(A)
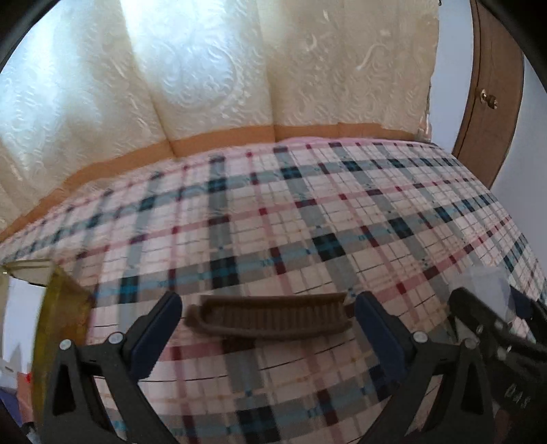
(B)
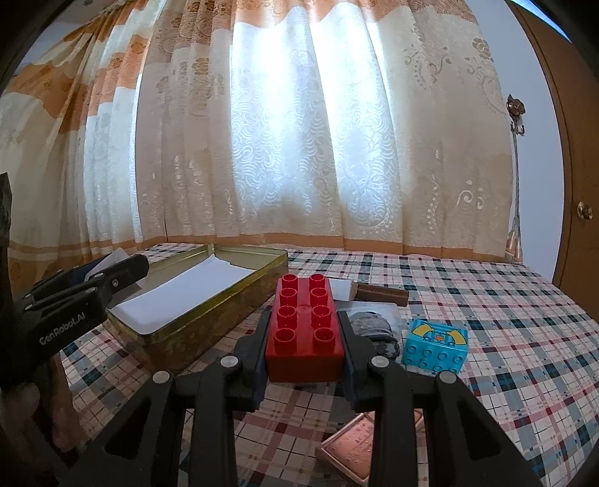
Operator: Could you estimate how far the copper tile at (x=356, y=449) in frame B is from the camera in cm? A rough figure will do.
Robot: about 10 centimetres
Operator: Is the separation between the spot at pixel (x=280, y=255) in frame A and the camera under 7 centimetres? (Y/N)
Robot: N
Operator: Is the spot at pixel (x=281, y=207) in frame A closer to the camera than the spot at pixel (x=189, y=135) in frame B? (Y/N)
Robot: Y
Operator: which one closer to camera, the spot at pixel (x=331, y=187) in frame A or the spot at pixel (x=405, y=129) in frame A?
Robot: the spot at pixel (x=331, y=187) in frame A
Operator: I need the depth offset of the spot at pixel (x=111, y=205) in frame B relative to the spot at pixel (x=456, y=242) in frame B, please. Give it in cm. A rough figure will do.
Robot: about 19 centimetres
